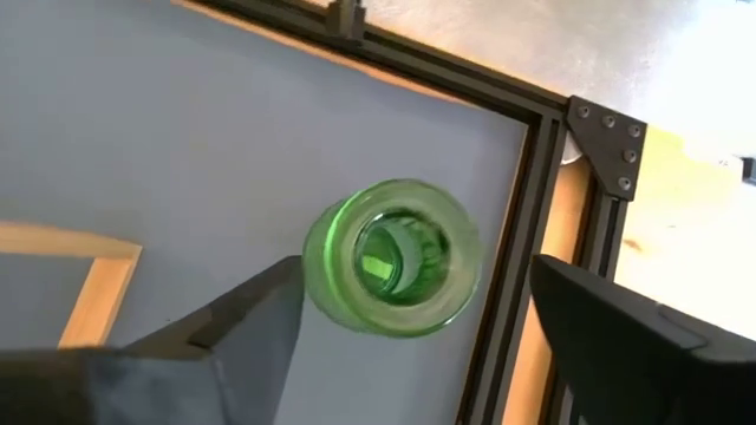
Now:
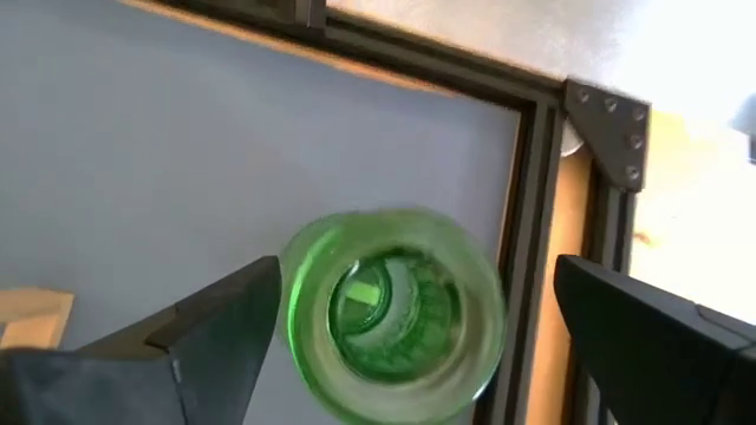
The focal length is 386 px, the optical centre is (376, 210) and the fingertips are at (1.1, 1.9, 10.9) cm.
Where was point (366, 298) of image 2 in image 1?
[381, 274]
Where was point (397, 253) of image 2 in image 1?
[402, 215]
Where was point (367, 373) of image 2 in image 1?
[381, 295]
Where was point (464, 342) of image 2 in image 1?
[451, 275]
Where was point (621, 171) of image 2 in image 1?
[615, 181]
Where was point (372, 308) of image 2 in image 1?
[386, 280]
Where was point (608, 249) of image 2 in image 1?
[598, 249]
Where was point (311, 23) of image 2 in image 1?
[351, 36]
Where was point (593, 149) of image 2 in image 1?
[591, 160]
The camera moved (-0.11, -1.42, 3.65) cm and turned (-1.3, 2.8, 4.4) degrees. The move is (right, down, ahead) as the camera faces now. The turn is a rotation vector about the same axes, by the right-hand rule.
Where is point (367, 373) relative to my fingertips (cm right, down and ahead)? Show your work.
Match in image 1: (381, 295)
Lens distortion: small
With the camera's turn undone = (381, 295) rotated by (1.3, -2.8, -4.4) degrees = (368, 286)
Disparity in y = 286 - 373 = -87 px
Pixels from centre = 286 - 210 = 76 px
Depth = (focal length * move down - pixels from centre * move ahead) / disparity = (386 * (-1.42) - 76 * 3.65) / (-87) = (-548.12 - 277.4) / (-87) = -825.52 / (-87) = 9.5 cm
Right of the camera = (x - centre x) * depth / focal length = (367 - 376) * 9.5 / 386 = -0.2 cm
Down from the camera = (y - centre y) * depth / focal length = (373 - 210) * 9.5 / 386 = 4.0 cm
Offset = (right, down, depth) - fingertips = (-0.2, 4.0, 9.5) - (1.1, 1.9, 10.9) = (-1.3, 2.1, -1.4) cm
Between the fingers? maybe
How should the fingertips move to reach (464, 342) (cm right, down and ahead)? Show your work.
Match in image 1: (451, 275)
Lens distortion: small
With the camera's turn undone = (451, 275) rotated by (1.3, -2.8, -4.4) degrees = (436, 260)
Disparity in y = 260 - 342 = -82 px
Pixels from centre = 260 - 210 = 50 px
Depth = (focal length * move down - pixels from centre * move ahead) / disparity = (386 * (-1.42) - 50 * 3.65) / (-82) = (-548.12 - 182.5) / (-82) = -730.62 / (-82) = 8.9 cm
Right of the camera = (x - centre x) * depth / focal length = (464 - 376) * 8.9 / 386 = 2.0 cm
Down from the camera = (y - centre y) * depth / focal length = (342 - 210) * 8.9 / 386 = 3.0 cm
Offset = (right, down, depth) - fingertips = (2.0, 3.0, 8.9) - (1.1, 1.9, 10.9) = (0.9, 1.1, -2.0) cm
Between the fingers? yes
